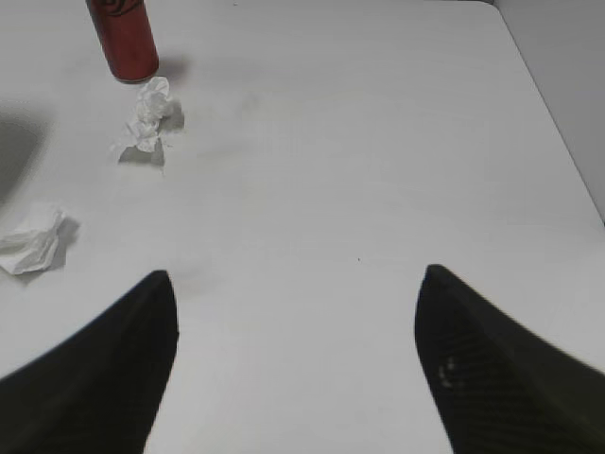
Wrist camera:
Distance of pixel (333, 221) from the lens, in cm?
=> 42.3 centimetres.
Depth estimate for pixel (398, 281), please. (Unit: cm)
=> 38.7 centimetres.
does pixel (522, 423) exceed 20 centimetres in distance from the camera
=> No.
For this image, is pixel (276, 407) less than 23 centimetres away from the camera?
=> No.
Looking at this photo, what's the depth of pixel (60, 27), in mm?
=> 608 millimetres.
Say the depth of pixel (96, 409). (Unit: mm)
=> 75 millimetres.
